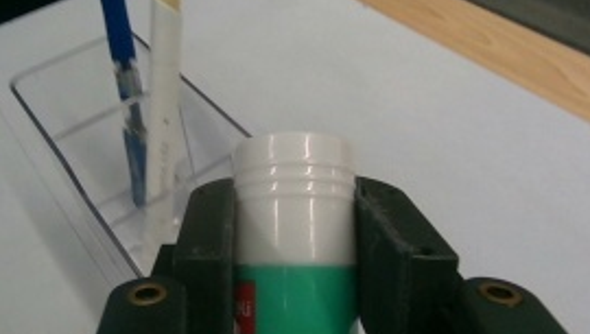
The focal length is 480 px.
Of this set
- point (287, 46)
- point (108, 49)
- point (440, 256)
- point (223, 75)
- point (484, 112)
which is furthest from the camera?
point (287, 46)

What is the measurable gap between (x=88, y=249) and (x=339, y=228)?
0.691 ft

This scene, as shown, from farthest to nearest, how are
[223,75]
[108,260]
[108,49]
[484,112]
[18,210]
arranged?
[223,75] > [484,112] > [18,210] > [108,260] > [108,49]

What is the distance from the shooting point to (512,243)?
26.6cm

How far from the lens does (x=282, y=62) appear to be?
37.2cm

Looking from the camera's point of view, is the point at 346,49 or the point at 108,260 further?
the point at 346,49

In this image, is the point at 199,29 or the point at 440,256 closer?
the point at 440,256

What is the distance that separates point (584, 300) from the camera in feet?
0.803

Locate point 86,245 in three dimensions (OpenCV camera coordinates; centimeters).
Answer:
(-12.0, 4.5, 26.0)

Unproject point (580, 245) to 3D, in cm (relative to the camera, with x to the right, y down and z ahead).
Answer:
(15.2, 4.3, 26.7)

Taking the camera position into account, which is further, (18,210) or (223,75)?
(223,75)

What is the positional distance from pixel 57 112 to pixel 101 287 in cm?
9.4

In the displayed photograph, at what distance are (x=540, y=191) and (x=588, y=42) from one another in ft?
4.872

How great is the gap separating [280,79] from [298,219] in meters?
0.279

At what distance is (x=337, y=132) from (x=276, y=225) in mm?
236

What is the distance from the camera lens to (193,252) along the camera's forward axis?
7.3 cm

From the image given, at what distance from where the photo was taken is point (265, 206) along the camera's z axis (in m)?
0.093

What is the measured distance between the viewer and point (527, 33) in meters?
0.434

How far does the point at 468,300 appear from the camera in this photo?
0.230ft

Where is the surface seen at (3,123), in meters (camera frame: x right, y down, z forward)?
(-0.211, -0.032, 0.327)

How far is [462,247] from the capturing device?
26.3cm

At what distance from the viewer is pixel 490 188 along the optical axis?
29.2cm

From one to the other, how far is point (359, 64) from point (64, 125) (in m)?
0.224
